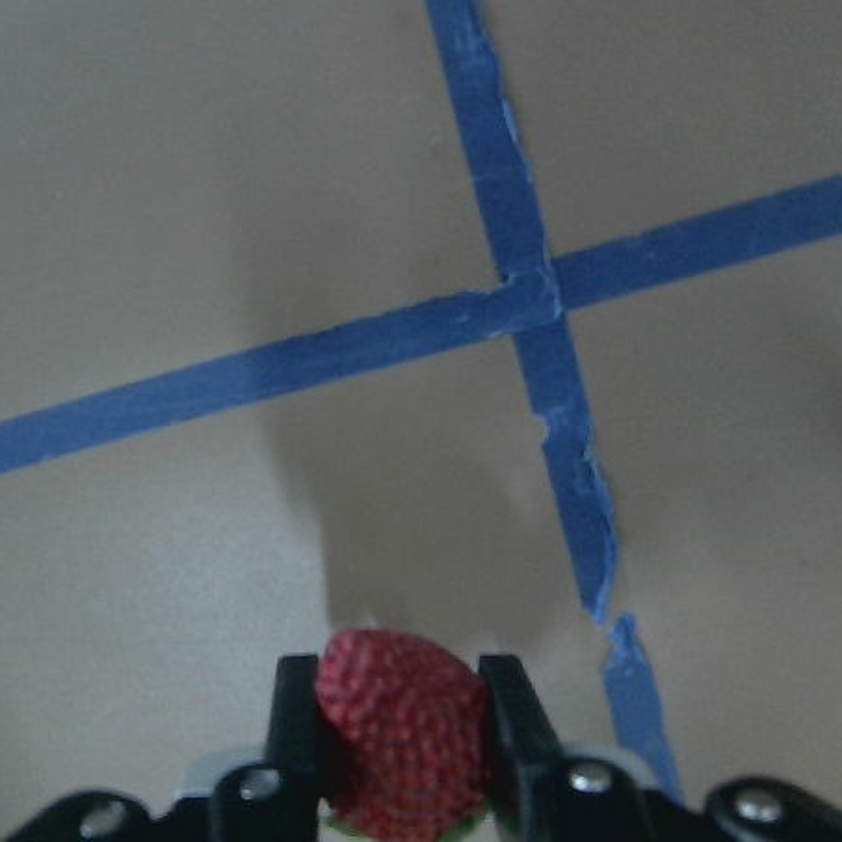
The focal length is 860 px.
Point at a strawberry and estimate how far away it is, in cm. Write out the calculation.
Position in the image: (402, 703)
Opposite edges: (337, 736), (480, 736)
Span in pixels = 480 - 337 = 143 px
Real span ≈ 2.3 cm
Distance from the camera = focal length × real span / span in pixels = 860 × 2.3 / 143 = 13.8 cm
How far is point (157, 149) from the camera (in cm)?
15.2
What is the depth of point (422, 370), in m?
0.156
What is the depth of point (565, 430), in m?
0.156
